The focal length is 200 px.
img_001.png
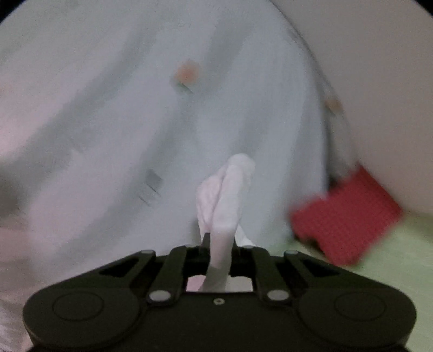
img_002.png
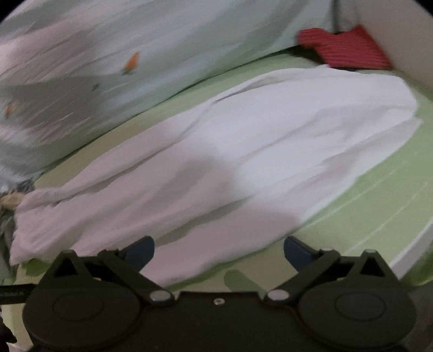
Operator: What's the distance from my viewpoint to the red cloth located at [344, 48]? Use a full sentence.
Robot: The distance between the lens and the red cloth located at [344, 48] is 39.9 cm.
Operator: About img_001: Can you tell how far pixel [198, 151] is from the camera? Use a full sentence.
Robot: Pixel [198, 151] is at a depth of 35.1 cm.
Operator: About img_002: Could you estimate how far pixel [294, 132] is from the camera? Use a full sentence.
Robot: Pixel [294, 132] has a depth from the camera of 29.1 cm.
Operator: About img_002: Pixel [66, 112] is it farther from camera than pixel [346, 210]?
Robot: yes
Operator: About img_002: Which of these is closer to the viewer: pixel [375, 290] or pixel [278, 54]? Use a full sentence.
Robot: Comparing how far pixel [375, 290] and pixel [278, 54] are from the camera, the nearer is pixel [375, 290].
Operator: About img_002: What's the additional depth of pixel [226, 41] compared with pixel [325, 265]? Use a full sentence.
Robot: Seen from the camera, pixel [226, 41] lies further off than pixel [325, 265] by about 34.5 cm.
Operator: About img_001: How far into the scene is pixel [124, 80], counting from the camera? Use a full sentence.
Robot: Pixel [124, 80] lies at roughly 27.0 cm from the camera.
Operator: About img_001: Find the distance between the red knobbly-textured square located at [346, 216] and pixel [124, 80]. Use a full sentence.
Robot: As the crow flies, the red knobbly-textured square located at [346, 216] to pixel [124, 80] is 52.6 cm.
